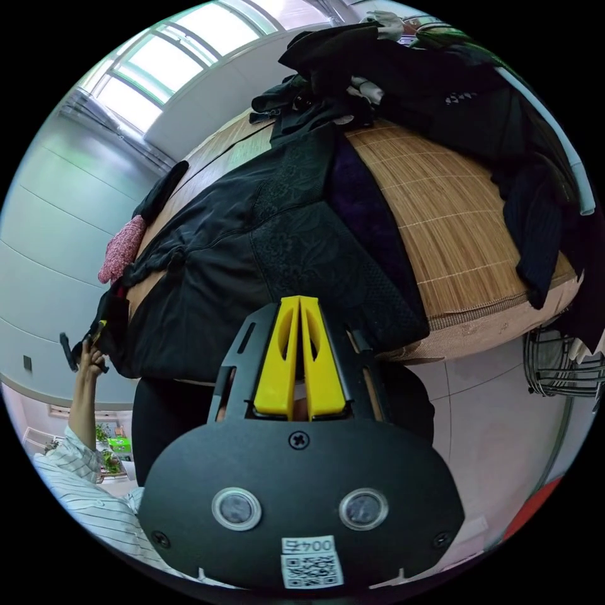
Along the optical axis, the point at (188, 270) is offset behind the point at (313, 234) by 9.6 cm.
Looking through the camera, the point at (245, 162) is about 37.1 cm away.
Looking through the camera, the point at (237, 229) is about 25.6 cm away.
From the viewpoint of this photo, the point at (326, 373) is 7.2 cm away.
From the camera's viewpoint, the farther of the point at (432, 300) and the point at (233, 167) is the point at (233, 167).
